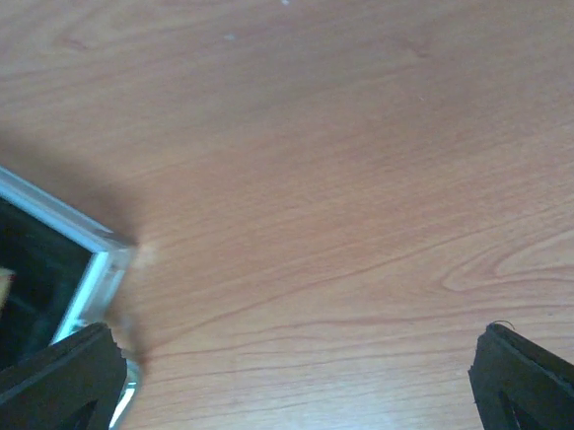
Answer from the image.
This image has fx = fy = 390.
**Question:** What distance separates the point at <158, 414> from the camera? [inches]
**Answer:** Around 8.5in.

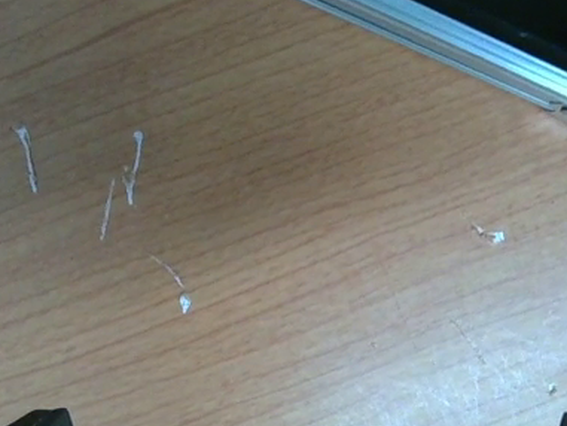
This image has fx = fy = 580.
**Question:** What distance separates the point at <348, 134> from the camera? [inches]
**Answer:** Around 6.3in.

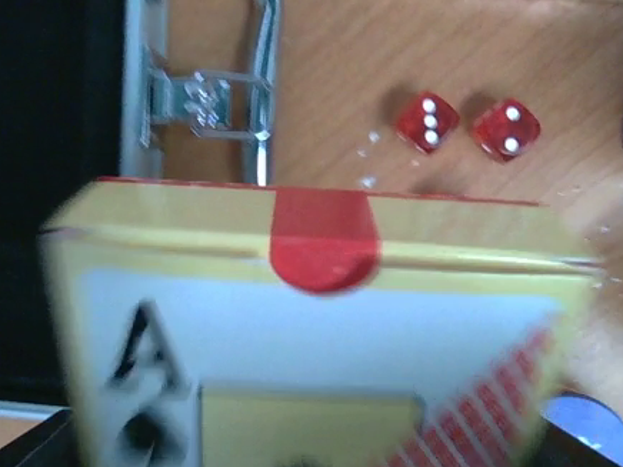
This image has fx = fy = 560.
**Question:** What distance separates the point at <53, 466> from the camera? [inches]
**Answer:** Around 3.0in.

